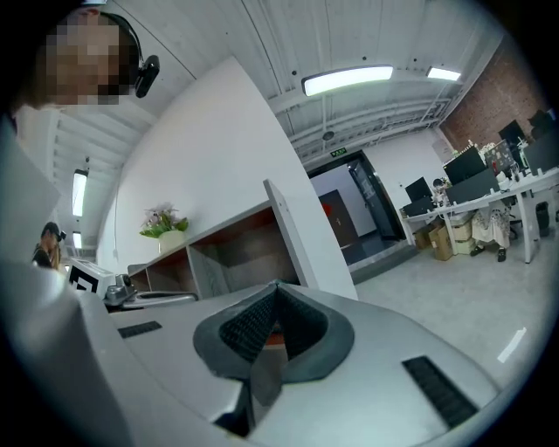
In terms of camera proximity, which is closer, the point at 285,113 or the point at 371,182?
the point at 285,113

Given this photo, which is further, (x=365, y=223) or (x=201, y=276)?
(x=365, y=223)

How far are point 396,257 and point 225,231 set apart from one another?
3.435 m

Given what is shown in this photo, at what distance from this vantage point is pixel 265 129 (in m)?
0.433

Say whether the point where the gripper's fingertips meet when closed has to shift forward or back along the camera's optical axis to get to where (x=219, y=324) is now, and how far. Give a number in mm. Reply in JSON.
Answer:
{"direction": "back", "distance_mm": 59}

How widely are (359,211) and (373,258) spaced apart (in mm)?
1254

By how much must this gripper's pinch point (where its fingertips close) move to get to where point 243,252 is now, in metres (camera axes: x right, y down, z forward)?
(-0.108, 0.047, 0.290)

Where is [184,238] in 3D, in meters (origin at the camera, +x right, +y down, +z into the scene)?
(-0.349, 0.066, 0.418)

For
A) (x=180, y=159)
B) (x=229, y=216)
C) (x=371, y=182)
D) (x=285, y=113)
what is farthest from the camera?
(x=371, y=182)

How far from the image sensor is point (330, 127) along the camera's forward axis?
196.1 centimetres

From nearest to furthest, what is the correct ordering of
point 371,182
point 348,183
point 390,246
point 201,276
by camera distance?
point 201,276 < point 390,246 < point 371,182 < point 348,183

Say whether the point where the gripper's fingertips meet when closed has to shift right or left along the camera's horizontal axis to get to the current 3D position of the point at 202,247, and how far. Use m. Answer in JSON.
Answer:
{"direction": "left", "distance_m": 0.214}

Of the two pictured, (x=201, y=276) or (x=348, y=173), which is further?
(x=348, y=173)

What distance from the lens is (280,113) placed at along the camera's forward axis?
5.255 feet

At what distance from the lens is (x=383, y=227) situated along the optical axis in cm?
290.6

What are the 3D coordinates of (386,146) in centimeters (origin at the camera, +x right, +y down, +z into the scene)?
(273.2, -191.9, 256.9)

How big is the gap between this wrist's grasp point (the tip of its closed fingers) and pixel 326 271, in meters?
0.265

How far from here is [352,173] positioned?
324.1 cm

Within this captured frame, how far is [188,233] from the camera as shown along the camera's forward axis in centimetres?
46.8

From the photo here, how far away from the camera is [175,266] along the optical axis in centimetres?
47.0

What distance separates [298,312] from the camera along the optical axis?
0.073 m

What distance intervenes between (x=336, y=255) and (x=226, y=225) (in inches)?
11.00

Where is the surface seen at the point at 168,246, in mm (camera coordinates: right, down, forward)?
(-376, 87, 360)

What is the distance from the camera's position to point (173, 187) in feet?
1.756

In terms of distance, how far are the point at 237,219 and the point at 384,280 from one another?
2.735 m

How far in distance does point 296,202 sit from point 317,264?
178mm

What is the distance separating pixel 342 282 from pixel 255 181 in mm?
395
